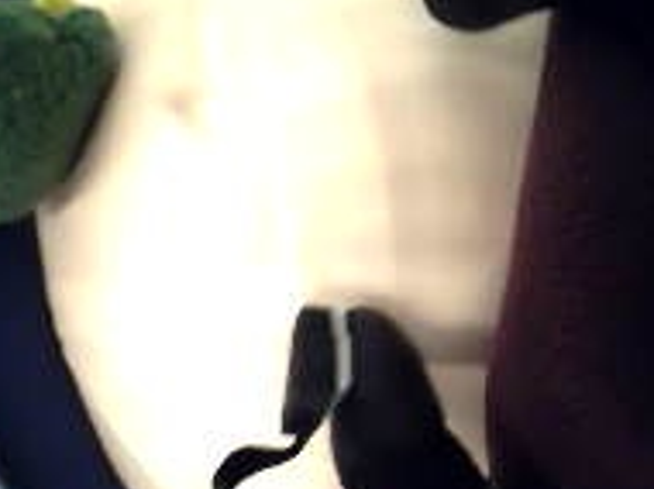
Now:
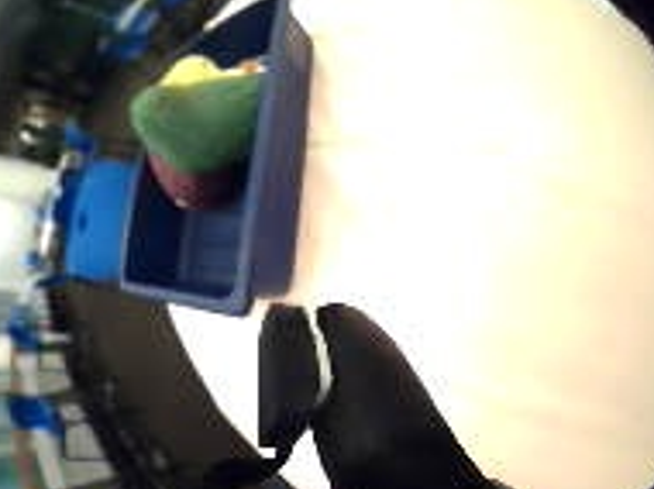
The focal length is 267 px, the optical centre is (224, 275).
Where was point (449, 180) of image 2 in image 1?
[223, 433]
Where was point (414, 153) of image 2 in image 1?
[162, 379]
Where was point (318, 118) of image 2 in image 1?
[59, 303]
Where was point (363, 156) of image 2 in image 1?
[112, 373]
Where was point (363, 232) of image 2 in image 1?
[153, 466]
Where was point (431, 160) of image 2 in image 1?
[188, 396]
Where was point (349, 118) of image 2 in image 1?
[81, 308]
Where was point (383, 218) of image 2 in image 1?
[164, 460]
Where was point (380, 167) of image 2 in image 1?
[133, 393]
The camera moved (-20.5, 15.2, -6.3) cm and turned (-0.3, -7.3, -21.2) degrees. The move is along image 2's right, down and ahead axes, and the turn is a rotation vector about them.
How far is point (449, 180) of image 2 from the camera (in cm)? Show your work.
In image 1: (223, 433)
Lens distortion: too large to triangulate
Depth ≈ 17.7 cm
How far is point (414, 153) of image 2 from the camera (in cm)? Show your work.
In image 1: (162, 379)
Lens distortion: too large to triangulate
Depth ≈ 19.6 cm
